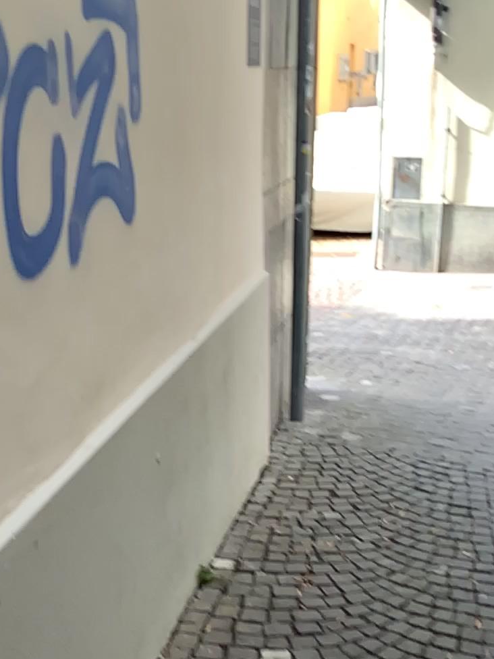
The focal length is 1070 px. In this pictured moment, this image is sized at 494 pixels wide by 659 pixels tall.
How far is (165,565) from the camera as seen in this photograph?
130 inches

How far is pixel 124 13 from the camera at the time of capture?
8.91ft

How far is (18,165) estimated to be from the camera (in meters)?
2.10

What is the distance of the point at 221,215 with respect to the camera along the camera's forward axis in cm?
428

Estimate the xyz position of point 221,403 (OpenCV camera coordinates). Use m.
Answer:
(-0.10, 0.28, 4.11)

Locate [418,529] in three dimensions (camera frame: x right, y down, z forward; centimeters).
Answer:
(64, 74, 395)

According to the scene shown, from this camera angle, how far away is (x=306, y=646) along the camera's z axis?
306 cm

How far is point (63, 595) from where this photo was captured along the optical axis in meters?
2.41

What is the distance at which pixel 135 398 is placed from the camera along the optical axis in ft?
9.30

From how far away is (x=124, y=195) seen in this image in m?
2.84

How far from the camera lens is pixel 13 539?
2.04 m
